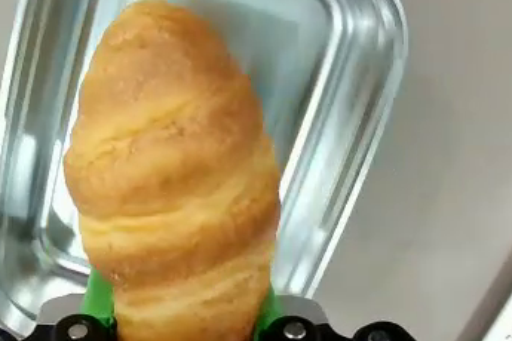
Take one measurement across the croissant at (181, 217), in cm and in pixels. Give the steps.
Physical span ≈ 4.3 cm
Edge pixels: (83, 241), (277, 195)
Apparent span = √((277 − 83)² + (241 − 195)²) = 199 px
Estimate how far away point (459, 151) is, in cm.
23.1
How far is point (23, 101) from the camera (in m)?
0.19
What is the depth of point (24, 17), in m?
0.17
